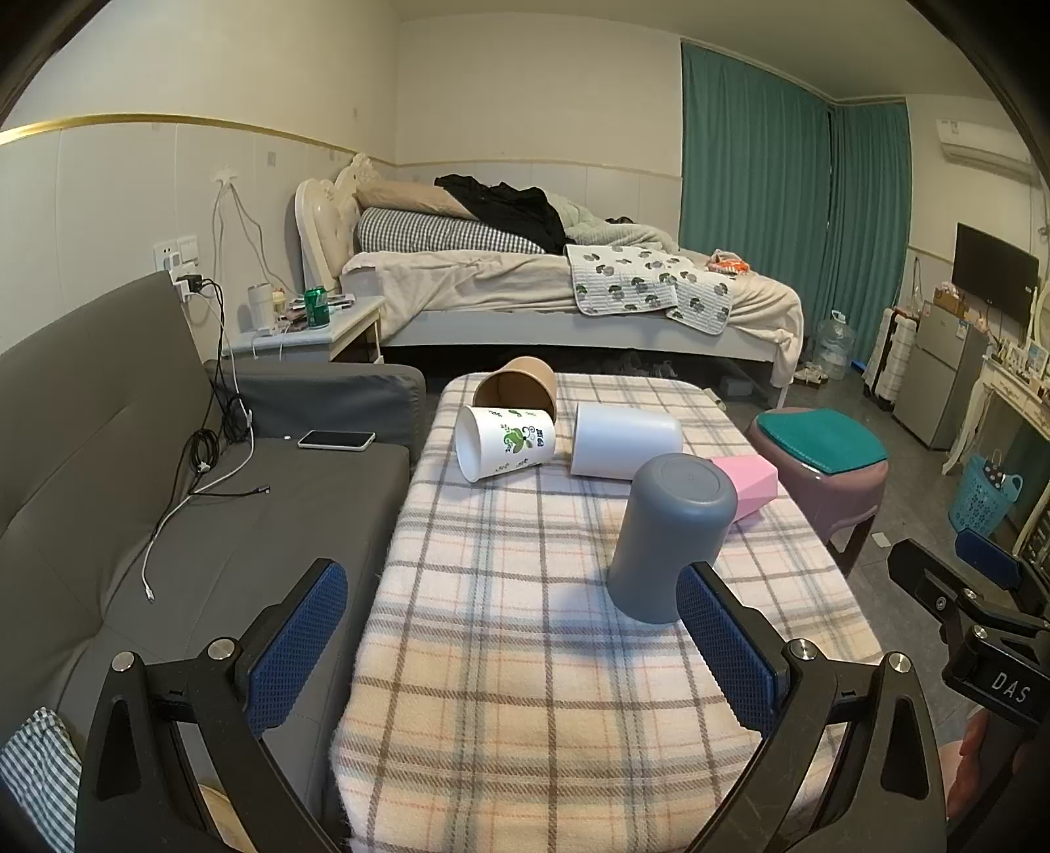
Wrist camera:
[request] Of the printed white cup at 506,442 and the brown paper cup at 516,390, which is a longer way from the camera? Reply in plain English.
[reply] The brown paper cup is further away.
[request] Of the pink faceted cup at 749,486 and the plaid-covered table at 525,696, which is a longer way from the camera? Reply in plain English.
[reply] The pink faceted cup is further away.
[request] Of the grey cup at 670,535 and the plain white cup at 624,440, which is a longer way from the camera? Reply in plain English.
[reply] The plain white cup is further away.
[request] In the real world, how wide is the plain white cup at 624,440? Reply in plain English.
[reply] It measures about 7.0 cm.
